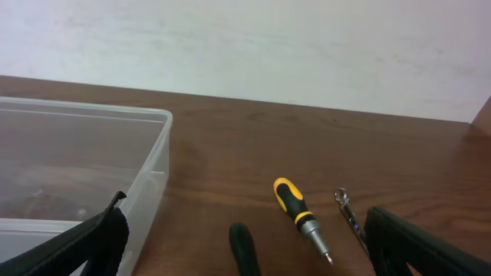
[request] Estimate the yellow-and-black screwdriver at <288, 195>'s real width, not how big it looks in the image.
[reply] 2.3 centimeters.
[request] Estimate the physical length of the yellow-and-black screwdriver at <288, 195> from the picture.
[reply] 10.6 centimeters.
